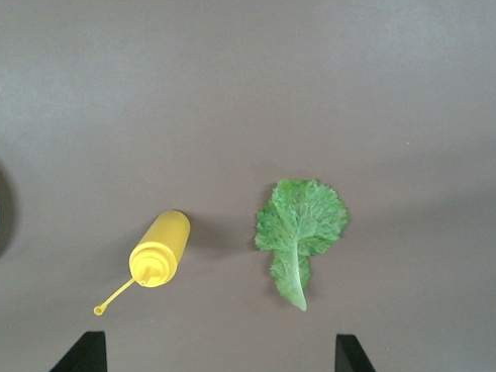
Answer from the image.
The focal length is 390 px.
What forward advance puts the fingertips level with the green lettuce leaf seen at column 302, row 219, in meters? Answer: Still 0.346 m.
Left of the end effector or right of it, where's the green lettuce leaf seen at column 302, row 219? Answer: My answer: right.
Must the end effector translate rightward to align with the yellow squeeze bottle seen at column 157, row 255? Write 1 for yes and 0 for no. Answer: 0
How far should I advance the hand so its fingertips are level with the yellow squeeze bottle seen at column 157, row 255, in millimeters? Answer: It's 208 mm.
